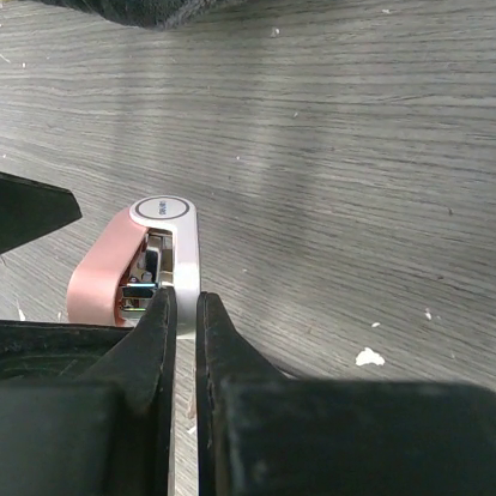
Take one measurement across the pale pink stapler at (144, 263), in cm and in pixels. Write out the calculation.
Actual span ≈ 3.8 cm
Endpoints: (86, 257), (199, 270)
Apparent span = √((199 − 86)² + (270 − 257)²) = 114 px
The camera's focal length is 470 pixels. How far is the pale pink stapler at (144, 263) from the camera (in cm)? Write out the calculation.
Distance = focal length × actual span / apparent span = 470 × 3.8 / 114 = 15.7 cm
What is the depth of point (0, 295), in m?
0.392
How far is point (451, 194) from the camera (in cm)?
14.6
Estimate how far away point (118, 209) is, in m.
0.270
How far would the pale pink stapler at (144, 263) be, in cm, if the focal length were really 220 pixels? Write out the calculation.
Distance = focal length × actual span / apparent span = 220 × 3.8 / 114 = 7.3 cm
